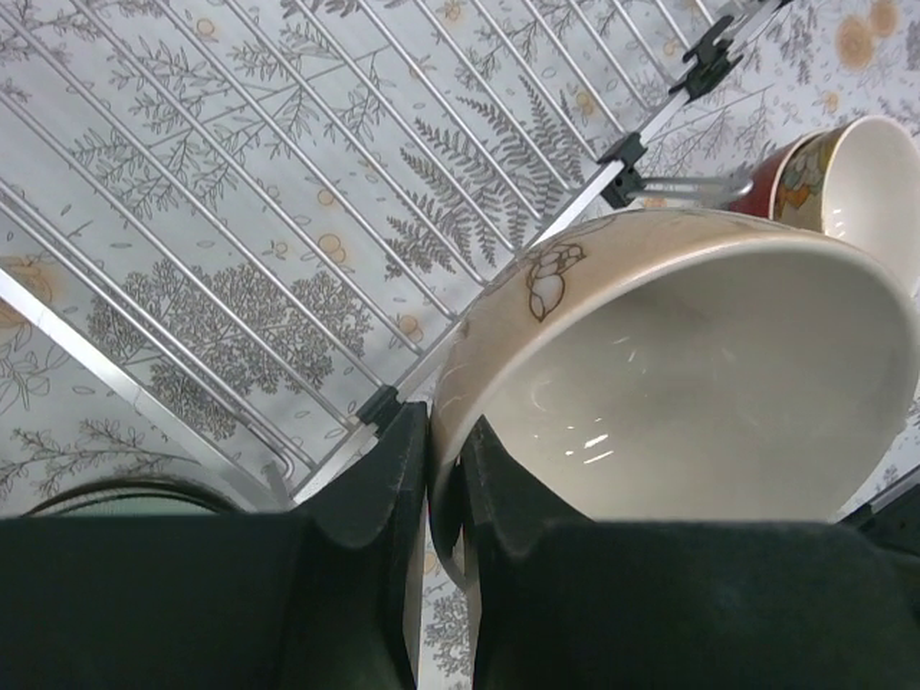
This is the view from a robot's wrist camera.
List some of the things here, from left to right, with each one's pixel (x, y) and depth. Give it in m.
metal dish rack: [273, 226]; 0.285 m
red cup: [766, 176]; 0.330 m

